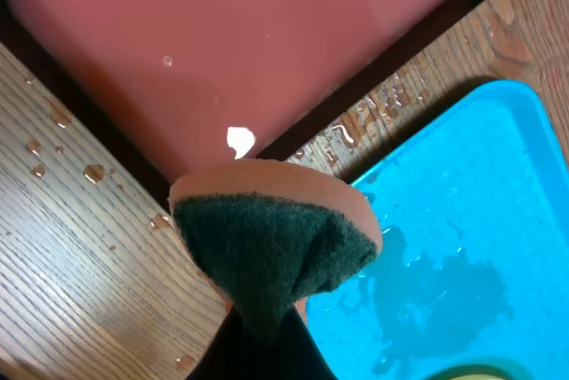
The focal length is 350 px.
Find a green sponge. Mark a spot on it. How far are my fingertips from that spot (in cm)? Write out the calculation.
Where the fingertips would meet: pixel (257, 318), depth ≈ 9.5 cm
Green sponge: pixel (278, 248), depth ≈ 7.4 cm
Ahead = object depth − fingertip depth = 7.4 − 9.5 = -2.1 cm
Right of the fingertips ≈ 0.4 cm
Down from the fingertips ≈ -2.3 cm
Straight-line distance = √(ahead² + right² + down²) = √((-2.1)² + 0.4² + (-2.3)²) = 3.1 cm
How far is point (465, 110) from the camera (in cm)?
27.6
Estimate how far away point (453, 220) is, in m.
0.30
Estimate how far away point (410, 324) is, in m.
0.33
